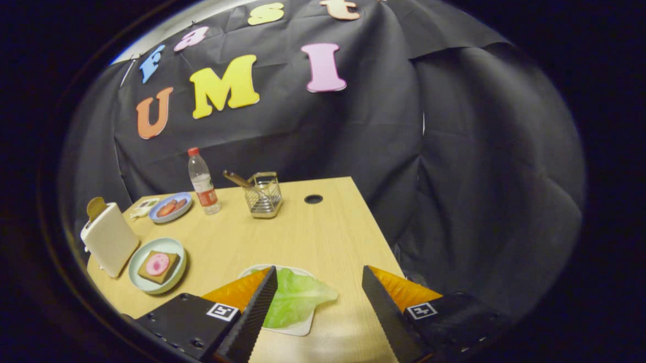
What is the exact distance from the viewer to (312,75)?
62.2cm

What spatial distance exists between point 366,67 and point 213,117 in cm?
74.6

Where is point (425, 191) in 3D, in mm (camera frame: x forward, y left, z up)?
(723, -472, -45)

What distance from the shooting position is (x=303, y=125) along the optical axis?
720 mm

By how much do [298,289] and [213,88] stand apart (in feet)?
3.062

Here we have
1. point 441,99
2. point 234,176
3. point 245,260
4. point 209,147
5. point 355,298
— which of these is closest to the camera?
point 355,298

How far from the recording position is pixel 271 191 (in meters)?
0.482

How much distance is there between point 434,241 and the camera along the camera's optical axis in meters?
0.656

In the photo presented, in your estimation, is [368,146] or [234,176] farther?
[368,146]

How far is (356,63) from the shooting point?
0.604 metres

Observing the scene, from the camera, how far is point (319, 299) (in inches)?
7.56

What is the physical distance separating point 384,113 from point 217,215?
0.795 meters

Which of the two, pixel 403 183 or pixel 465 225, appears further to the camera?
pixel 403 183

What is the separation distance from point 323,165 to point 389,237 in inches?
23.93

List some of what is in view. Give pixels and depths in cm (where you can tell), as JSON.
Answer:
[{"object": "brown bread slice", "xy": [96, 206]}, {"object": "pale green plate", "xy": [176, 274]}, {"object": "cream toaster", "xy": [109, 238]}, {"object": "wire utensil holder", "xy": [262, 195]}, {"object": "wooden table", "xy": [317, 236], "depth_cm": 37.0}, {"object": "white tray", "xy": [301, 328]}]

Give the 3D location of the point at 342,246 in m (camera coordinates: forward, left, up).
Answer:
(0.333, -0.039, -0.148)

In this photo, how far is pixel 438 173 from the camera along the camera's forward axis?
0.618 metres

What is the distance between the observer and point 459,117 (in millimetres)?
440
